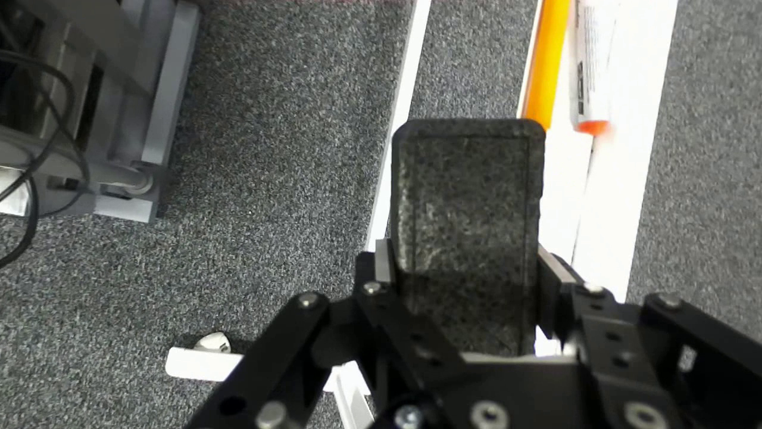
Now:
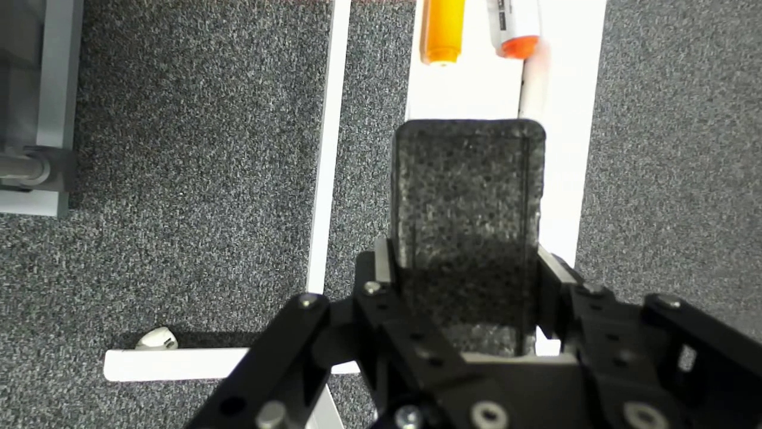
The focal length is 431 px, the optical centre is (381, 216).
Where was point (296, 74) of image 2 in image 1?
[361, 116]
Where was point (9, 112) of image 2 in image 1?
[122, 131]
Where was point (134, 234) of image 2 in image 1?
[205, 245]
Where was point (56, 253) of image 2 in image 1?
[138, 255]
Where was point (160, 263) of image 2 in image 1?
[224, 273]
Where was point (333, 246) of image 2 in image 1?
hidden
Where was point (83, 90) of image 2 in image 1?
[181, 117]
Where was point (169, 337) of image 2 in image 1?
[224, 342]
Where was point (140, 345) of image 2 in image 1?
[199, 346]
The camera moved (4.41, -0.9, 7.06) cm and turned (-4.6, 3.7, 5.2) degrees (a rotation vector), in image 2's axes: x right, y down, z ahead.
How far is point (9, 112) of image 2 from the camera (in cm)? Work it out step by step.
In image 1: (122, 131)
Lens distortion: small
Corrected for the turn = (122, 131) rotated by (4.6, -3.7, -5.2) degrees = (69, 117)
Shift in x = 69 - 9 = 60 px
Pixels from centre = 69 - 381 = -312 px
Depth = (focal length * move right - pixels from centre * move ahead) / shift = (431 * 4.41 - (-312) * 7.06) / 60 = (1900.71 - (-2202.72)) / 60 = 4103.43 / 60 = 68.4 cm
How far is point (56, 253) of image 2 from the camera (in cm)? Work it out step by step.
In image 1: (138, 255)
Lens distortion: small
Corrected for the turn = (138, 255) rotated by (4.6, -3.7, -5.2) degrees = (105, 245)
Shift in x = 105 - 56 = 49 px
Pixels from centre = 105 - 381 = -276 px
Depth = (focal length * move right - pixels from centre * move ahead) / shift = (431 * 4.41 - (-276) * 7.06) / 49 = (1900.71 - (-1948.56)) / 49 = 3849.27 / 49 = 78.6 cm
